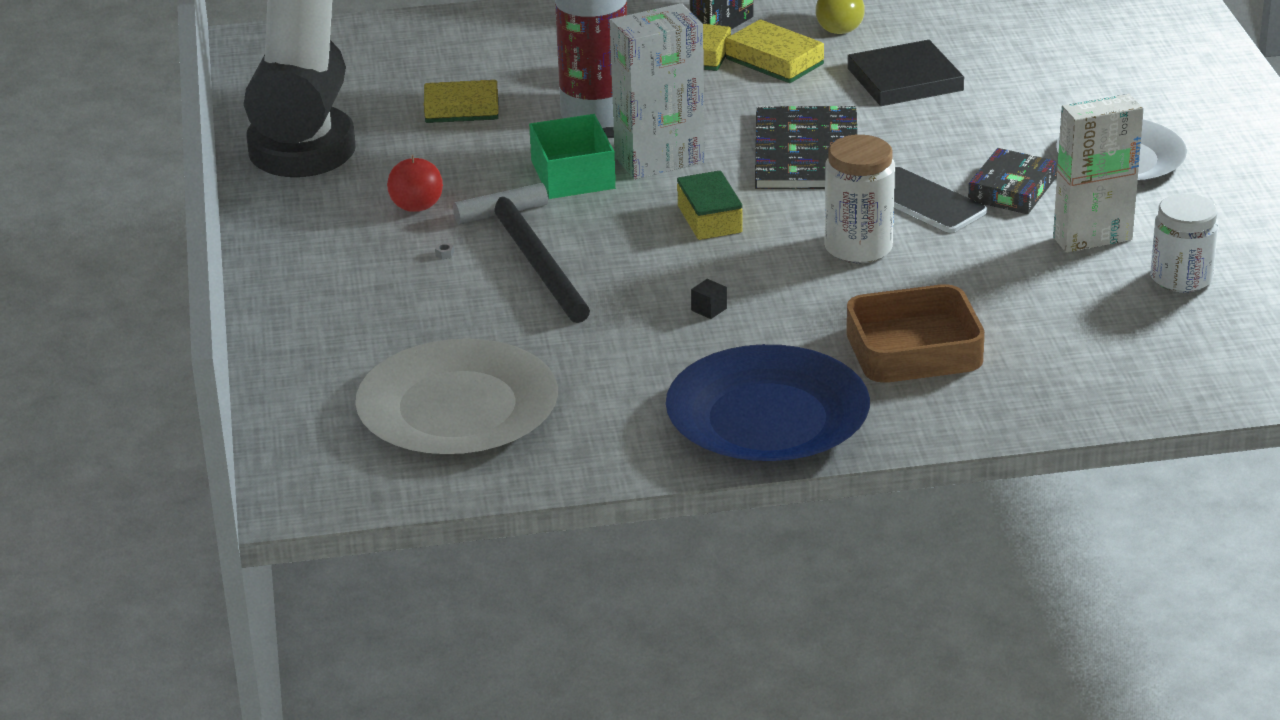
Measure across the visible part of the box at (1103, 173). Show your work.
True size ≈ 9.3 cm
Opposite edges: (1057, 170), (1137, 176)
Size in the image = sqrt((1137 - 1057)^2 + (176 - 170)^2) = 80 px
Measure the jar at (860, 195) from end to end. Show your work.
True size ≈ 14.5 cm
Opposite edges: (860, 135), (860, 262)
Size in the image = 262 - 135 = 127 px
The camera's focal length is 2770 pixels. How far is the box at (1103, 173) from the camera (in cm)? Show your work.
Depth = focal length * true size / size in the image = 2770 * 9.3 / 80 = 322.0 cm
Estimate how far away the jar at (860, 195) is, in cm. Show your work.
Depth = focal length * true size / size in the image = 2770 * 14.5 / 127 = 316.3 cm
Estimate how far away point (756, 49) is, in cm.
355.3
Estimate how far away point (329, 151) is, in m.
3.366
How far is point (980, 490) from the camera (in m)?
4.022
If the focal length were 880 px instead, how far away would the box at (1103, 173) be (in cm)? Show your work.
Depth = focal length * true size / size in the image = 880 * 9.3 / 80 = 102.3 cm
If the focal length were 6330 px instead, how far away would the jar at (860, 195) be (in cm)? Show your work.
Depth = focal length * true size / size in the image = 6330 * 14.5 / 127 = 722.7 cm
